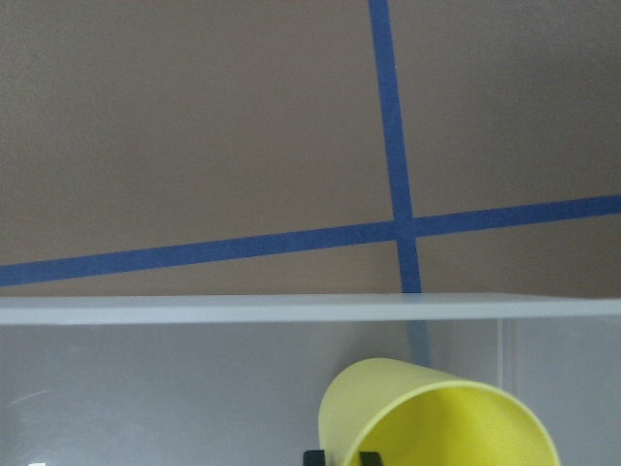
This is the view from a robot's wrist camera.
[request] How far is the spot at (38, 429) from me, looking through this camera?
[reply] roughly 214 mm
[request] From this vantage point, how far off is the spot at (39, 343)?
[reply] roughly 215 mm
[request] Camera-to-spot at (178, 72) range?
[reply] roughly 224 mm
[request] Find the distance between the spot at (531, 417) and the camera.
[reply] roughly 179 mm
